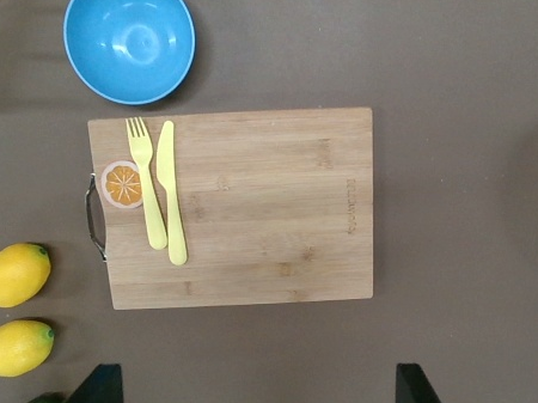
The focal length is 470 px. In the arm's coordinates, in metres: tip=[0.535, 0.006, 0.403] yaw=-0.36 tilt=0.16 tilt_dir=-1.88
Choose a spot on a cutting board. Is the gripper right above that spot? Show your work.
Cutting board: pixel (276, 184)
Going straight down, the gripper lands at: (277, 169)
Gap right in the image ≈ -0.002 m
Gap up in the image ≈ -0.019 m
Image right, in the arm's axes = (cos(yaw), sin(yaw)) = (cos(-0.36), sin(-0.36)) = (0.936, -0.352)
Image up, in the arm's axes = (-sin(yaw), cos(yaw)) = (0.352, 0.936)
Move = gap right × image right + gap up × image up = -0.002 × (0.936, -0.352) + (-0.019) × (0.352, 0.936) = (-0.009, -0.017) m
Goal = tip + move = (0.535, 0.006) + (-0.009, -0.017) = (0.526, -0.011) m
Length of the move = √((-0.009)² + (-0.017)²) = 0.019 m
Lined up (within 0.02 m)? 0.019 < 0.02, so yes
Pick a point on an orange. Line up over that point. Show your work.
Orange: pixel (122, 190)
Going straight down, the gripper lands at: (277, 169)
Gap right in the image ≈ -0.183 m
Gap up in the image ≈ -0.021 m
Image right, in the arm's axes = (cos(yaw), sin(yaw)) = (cos(-0.36), sin(-0.36)) = (0.936, -0.352)
Image up, in the arm's axes = (-sin(yaw), cos(yaw)) = (0.352, 0.936)
Move = gap right × image right + gap up × image up = -0.183 × (0.936, -0.352) + (-0.021) × (0.352, 0.936) = (-0.179, 0.045) m
Goal = tip + move = (0.535, 0.006) + (-0.179, 0.045) = (0.356, 0.051) m
Length of the move = √((-0.179)² + 0.045²) = 0.185 m
Lined up before moving (within 0.02 m)? 0.185 ≥ 0.02, so no
